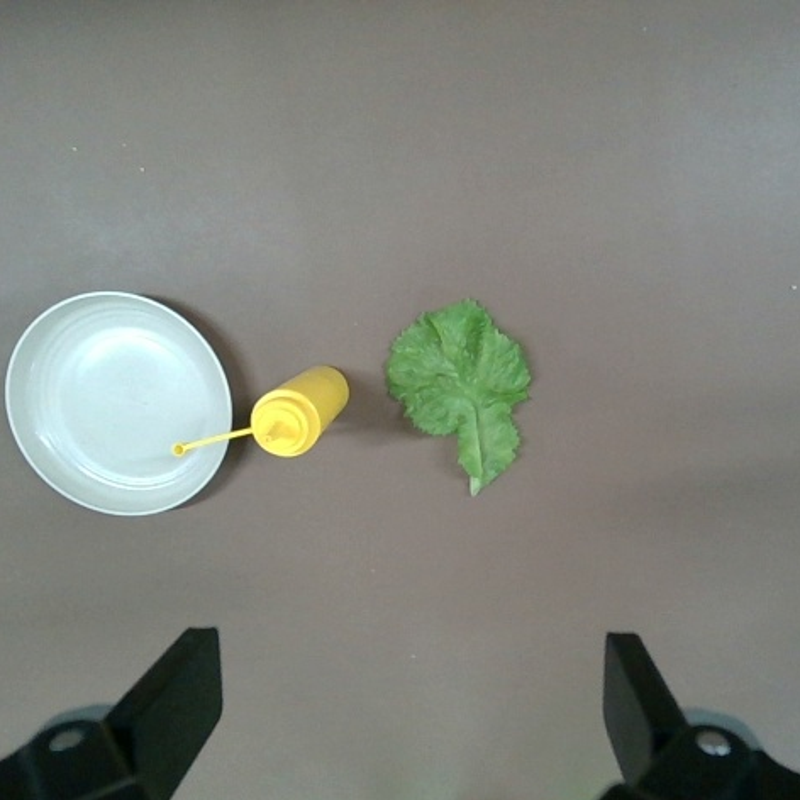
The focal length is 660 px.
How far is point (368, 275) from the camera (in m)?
0.568
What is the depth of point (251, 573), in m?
0.622
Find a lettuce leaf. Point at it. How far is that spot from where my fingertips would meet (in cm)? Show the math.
Where the fingertips would meet: pixel (418, 648), depth ≈ 16.4 cm
Lettuce leaf: pixel (455, 372), depth ≈ 56.8 cm
Ahead = object depth - fingertip depth = 56.8 - 16.4 = 40.4 cm
Right of the fingertips ≈ 0.5 cm
Down from the fingertips ≈ -9.2 cm
Total distance = √(ahead² + right² + down²) = √(40.4² + 0.5² + (-9.2)²) = 41.4 cm
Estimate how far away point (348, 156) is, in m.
0.548
